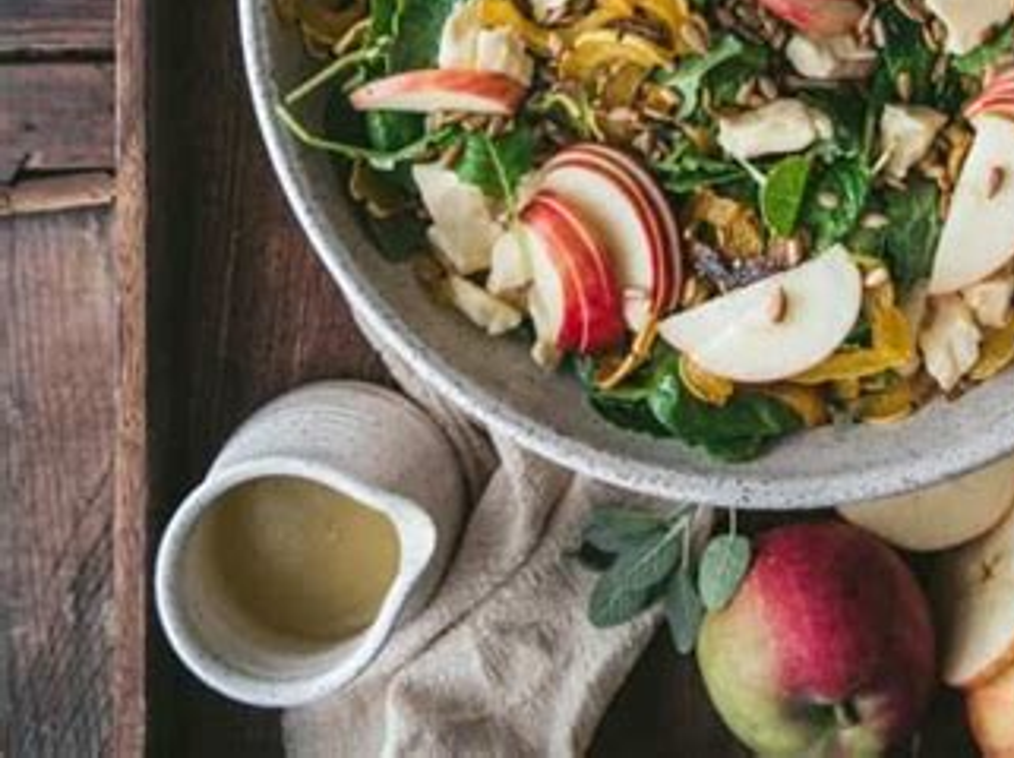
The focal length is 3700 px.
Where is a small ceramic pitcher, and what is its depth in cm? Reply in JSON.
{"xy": [339, 462], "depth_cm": 110.8}
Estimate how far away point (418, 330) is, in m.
1.091
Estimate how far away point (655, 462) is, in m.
1.091
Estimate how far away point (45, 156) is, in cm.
119.5
